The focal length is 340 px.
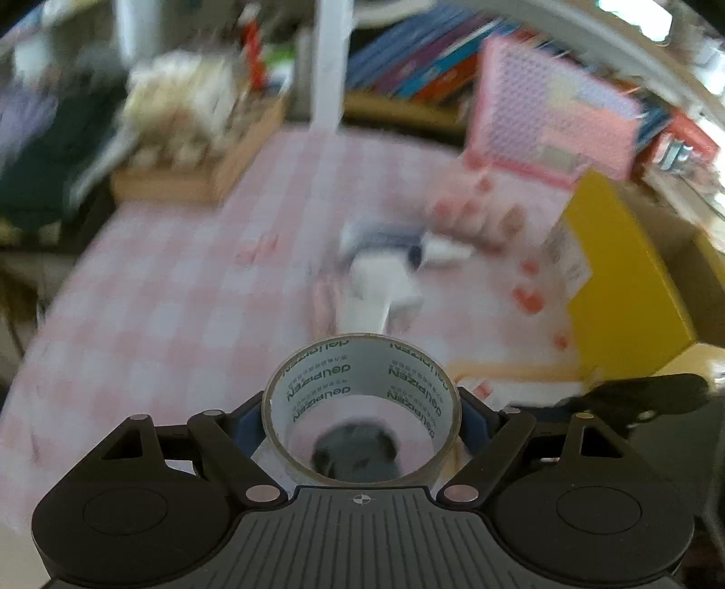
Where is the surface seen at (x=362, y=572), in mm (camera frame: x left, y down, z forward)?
(0, 40, 41)

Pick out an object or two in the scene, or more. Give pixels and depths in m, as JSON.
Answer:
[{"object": "grey toy car", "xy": [356, 456], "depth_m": 0.159}]

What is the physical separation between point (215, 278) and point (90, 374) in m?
0.136

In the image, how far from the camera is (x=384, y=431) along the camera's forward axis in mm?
166

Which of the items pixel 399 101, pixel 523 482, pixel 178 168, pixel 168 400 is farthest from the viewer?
pixel 399 101

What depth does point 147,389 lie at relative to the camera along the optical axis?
0.669 feet

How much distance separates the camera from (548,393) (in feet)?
0.795

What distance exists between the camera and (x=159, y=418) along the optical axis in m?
0.194

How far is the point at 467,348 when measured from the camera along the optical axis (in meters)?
0.259

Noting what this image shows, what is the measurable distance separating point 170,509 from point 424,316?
0.241m

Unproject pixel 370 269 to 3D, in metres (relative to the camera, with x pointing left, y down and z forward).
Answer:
(-0.005, -0.034, 0.261)

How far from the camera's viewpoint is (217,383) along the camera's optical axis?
0.216 meters

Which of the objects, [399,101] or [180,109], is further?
[399,101]

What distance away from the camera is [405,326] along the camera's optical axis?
0.861 feet

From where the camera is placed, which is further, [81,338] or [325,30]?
[325,30]

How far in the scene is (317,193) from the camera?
1.159ft

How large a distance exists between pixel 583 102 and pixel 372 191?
40.6cm

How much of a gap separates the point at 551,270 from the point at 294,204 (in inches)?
11.29
